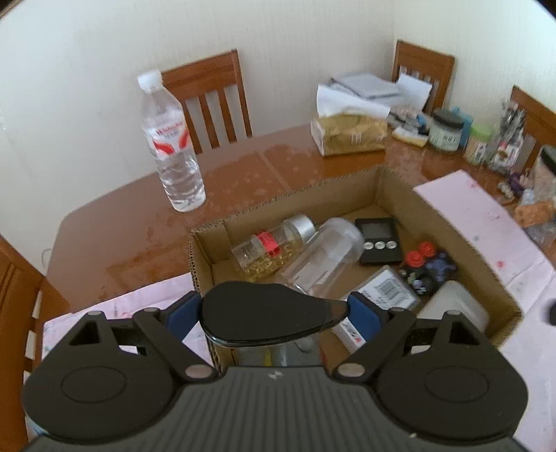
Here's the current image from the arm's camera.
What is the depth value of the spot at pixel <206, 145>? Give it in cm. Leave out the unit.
108.0
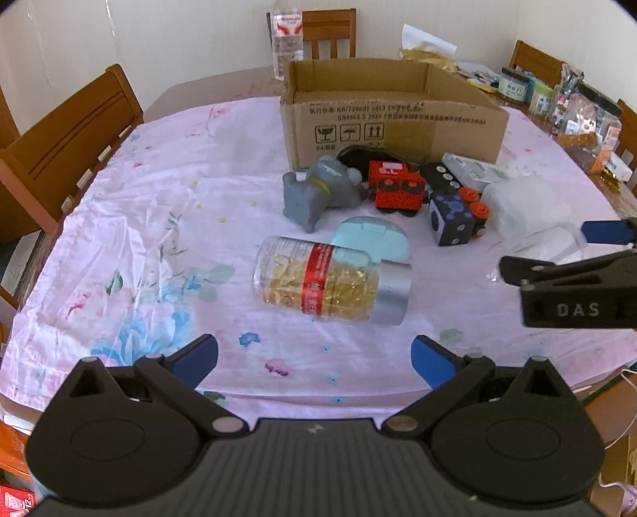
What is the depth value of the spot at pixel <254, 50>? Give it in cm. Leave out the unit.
105.2
